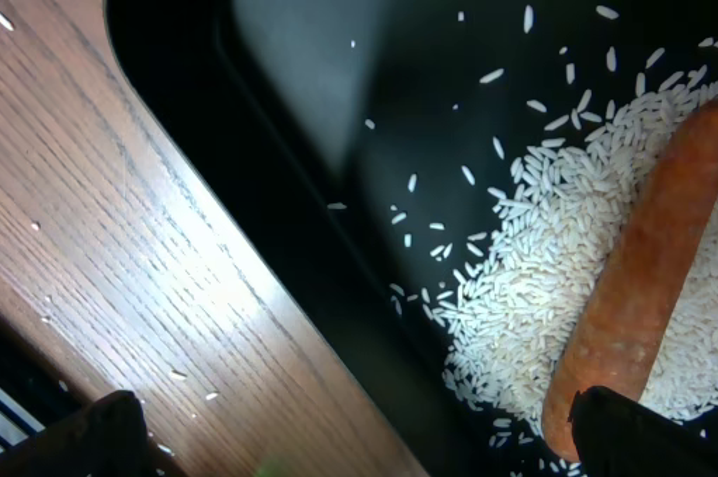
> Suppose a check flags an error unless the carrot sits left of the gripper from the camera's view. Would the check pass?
no
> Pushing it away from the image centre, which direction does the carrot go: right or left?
right
